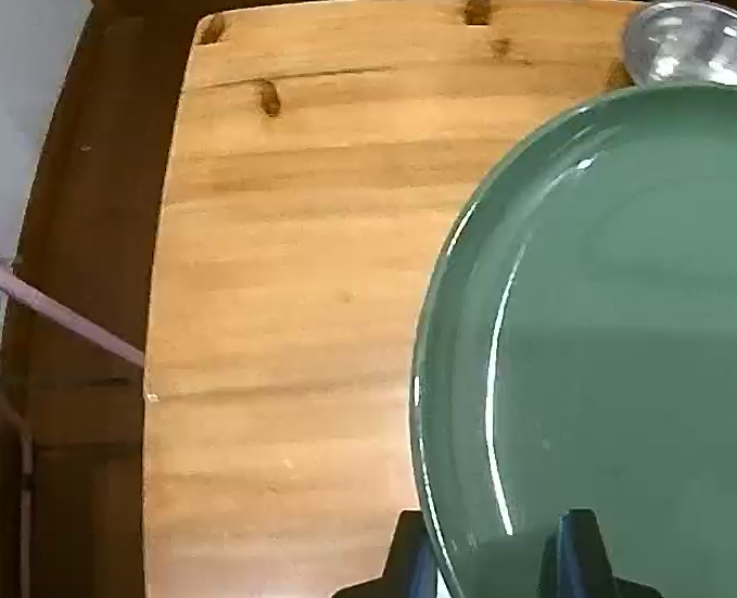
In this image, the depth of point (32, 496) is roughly 1.018m.
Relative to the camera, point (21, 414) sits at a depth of 1.061m.
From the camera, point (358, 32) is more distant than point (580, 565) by 0.399m.
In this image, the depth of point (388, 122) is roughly 0.453m.
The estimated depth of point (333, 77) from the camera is 0.475m.
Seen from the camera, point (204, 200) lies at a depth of 0.437m.
